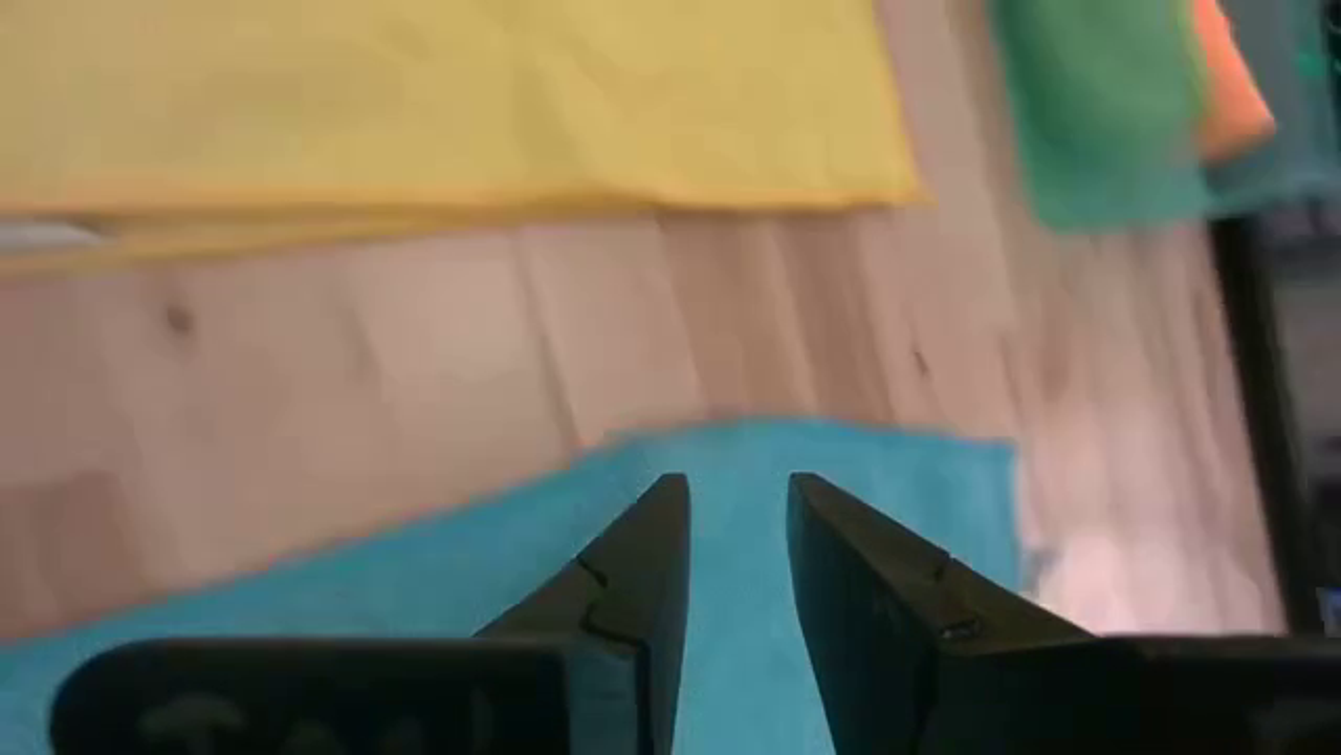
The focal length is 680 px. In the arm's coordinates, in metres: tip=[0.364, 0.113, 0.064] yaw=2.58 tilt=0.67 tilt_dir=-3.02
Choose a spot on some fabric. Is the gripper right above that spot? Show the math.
Fabric: at (415, 584)
Going straight down, the gripper lands at: (552, 462)
Gap right in the picture: about -0.034 m
Gap up in the picture: about -0.026 m
Picture right, in the arm's axes = (cos(yaw), sin(yaw)) = (cos(2.58), sin(2.58)) = (-0.846, 0.533)
Picture up, in the arm's axes = (-sin(yaw), cos(yaw)) = (-0.533, -0.846)
Move = gap right * picture right + gap up * picture up = -0.034 * (-0.846, 0.533) + (-0.026) * (-0.533, -0.846) = (0.043, 0.004) m
Goal = tip + move = (0.364, 0.113) + (0.043, 0.004) = (0.407, 0.117) m
Length of the move = sqrt(0.043^2 + 0.004^2) = 0.043 m
Lined up (within 0.02 m)? 0.043 >= 0.02, so no
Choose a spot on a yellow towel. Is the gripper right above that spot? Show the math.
Yellow towel: at (384, 114)
Going straight down, the gripper lands at: (552, 462)
Gap right in the picture: about -0.042 m
Gap up in the picture: about 0.084 m
Picture right, in the arm's axes = (cos(yaw), sin(yaw)) = (cos(2.58), sin(2.58)) = (-0.846, 0.533)
Picture up, in the arm's axes = (-sin(yaw), cos(yaw)) = (-0.533, -0.846)
Move = gap right * picture right + gap up * picture up = -0.042 * (-0.846, 0.533) + 0.084 * (-0.533, -0.846) = (-0.009, -0.093) m
Goal = tip + move = (0.364, 0.113) + (-0.009, -0.093) = (0.355, 0.020) m
Length of the move = sqrt((-0.009)^2 + (-0.093)^2) = 0.093 m
Lined up (within 0.02 m)? 0.093 >= 0.02, so no
